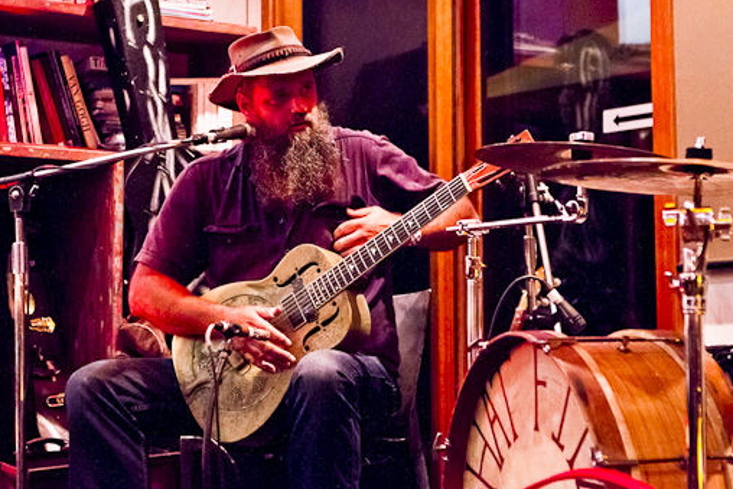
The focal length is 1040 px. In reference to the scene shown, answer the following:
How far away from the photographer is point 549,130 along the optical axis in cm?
340

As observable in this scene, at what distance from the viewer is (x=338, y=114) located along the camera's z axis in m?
4.12

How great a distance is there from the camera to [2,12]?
11.5 ft

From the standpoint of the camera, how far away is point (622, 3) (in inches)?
124

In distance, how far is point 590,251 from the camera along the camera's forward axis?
326 centimetres

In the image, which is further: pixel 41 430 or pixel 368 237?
pixel 41 430

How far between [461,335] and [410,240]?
41.0 inches

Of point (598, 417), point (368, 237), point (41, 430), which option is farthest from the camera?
point (41, 430)

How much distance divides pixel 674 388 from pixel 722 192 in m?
0.40

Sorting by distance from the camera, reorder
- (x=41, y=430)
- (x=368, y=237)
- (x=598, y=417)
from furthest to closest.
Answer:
(x=41, y=430), (x=368, y=237), (x=598, y=417)

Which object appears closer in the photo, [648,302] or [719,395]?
[719,395]

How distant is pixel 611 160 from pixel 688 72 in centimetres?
122

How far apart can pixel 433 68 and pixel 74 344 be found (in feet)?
5.16

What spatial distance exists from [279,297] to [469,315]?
50 centimetres

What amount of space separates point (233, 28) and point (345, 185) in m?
1.30

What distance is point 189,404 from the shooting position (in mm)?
2758

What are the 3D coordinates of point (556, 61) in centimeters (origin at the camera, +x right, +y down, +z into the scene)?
(62, -60, 338)

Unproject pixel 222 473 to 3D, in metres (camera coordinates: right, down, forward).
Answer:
(-0.36, 0.58, 2.63)

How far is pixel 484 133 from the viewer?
363 centimetres

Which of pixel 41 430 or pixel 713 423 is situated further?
pixel 41 430

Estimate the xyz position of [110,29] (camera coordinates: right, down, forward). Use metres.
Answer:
(-0.87, -0.73, 3.53)

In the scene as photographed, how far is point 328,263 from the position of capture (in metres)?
2.69

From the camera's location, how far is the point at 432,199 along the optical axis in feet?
8.74
